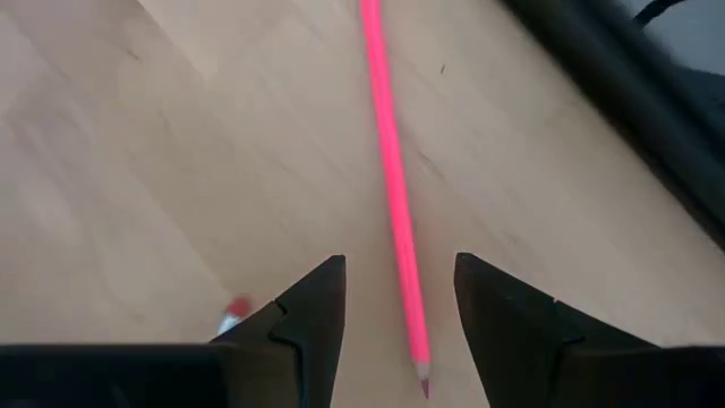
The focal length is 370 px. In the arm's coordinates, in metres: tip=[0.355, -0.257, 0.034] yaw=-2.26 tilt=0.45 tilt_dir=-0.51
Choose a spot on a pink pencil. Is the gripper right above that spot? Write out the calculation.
Pink pencil: pixel (391, 187)
Going straight down, the gripper lands at: (398, 260)
Error right in the picture ≈ -0.002 m
Error up in the picture ≈ 0.028 m
Picture right, in the arm's axes = (cos(yaw), sin(yaw)) = (cos(-2.26), sin(-2.26)) = (-0.636, -0.772)
Picture up, in the arm's axes = (-sin(yaw), cos(yaw)) = (0.772, -0.636)
Move = error right × picture right + error up × picture up = -0.002 × (-0.636, -0.772) + 0.028 × (0.772, -0.636) = (0.023, -0.016) m
Target = tip + move = (0.355, -0.257) + (0.023, -0.016) = (0.378, -0.273) m
Distance to move = √(0.023² + (-0.016)²) = 0.028 m
Lined up (within 0.02 m)? 0.028 ≥ 0.02, so no
